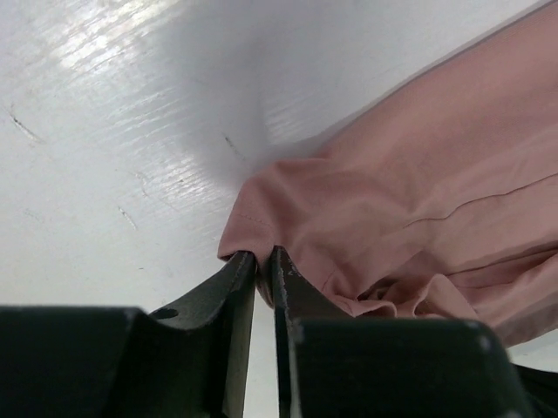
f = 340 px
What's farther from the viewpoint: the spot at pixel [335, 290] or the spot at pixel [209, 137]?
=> spot at pixel [335, 290]
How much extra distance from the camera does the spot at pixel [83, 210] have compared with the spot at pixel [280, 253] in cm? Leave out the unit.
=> 3.5
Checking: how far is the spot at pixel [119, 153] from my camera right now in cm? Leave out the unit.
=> 15.2
